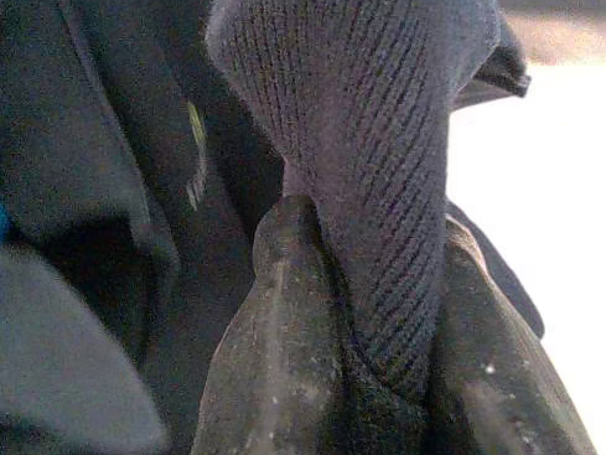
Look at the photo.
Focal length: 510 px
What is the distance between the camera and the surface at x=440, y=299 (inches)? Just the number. 2.4
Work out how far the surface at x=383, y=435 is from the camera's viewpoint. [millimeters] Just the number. 59
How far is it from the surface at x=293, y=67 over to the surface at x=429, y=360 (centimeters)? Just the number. 4.2
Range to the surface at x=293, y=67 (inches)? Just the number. 2.6
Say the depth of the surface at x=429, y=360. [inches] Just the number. 2.4
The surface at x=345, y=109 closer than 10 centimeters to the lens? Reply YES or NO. YES
